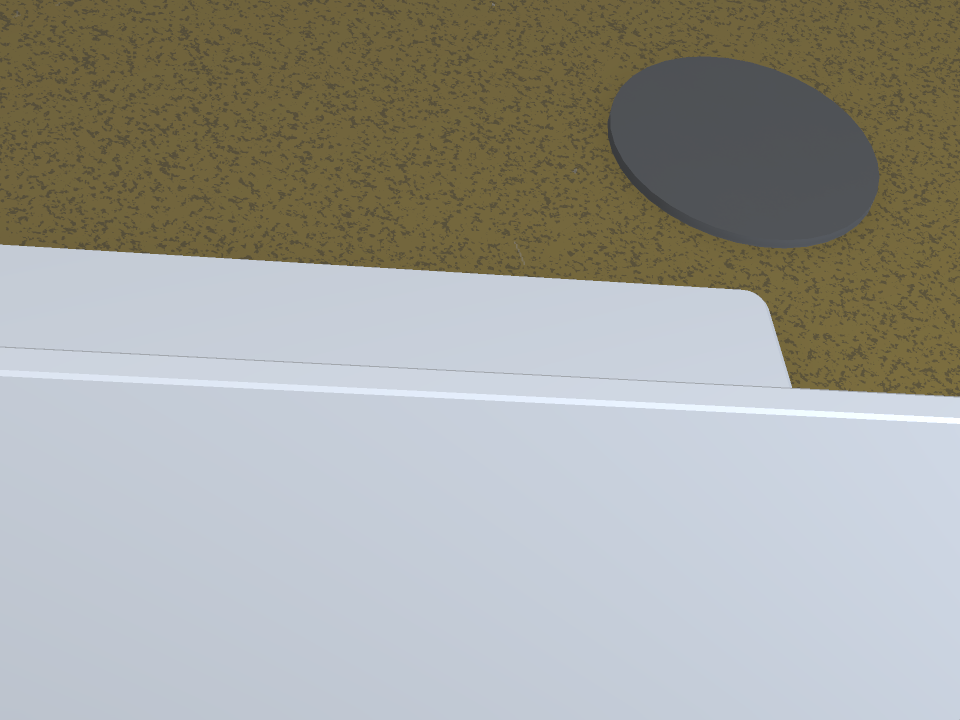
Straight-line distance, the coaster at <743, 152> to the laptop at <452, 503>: 15.5 inches.
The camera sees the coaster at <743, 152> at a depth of 41.4 inches.
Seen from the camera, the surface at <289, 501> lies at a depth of 26.8 inches.
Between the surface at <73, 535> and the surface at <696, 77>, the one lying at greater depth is the surface at <696, 77>.
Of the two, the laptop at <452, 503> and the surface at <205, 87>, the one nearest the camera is the laptop at <452, 503>.
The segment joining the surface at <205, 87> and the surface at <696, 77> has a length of 7.5 inches.
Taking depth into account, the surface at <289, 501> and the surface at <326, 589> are 1.7 inches apart.
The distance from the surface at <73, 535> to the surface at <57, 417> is 2.0 inches.
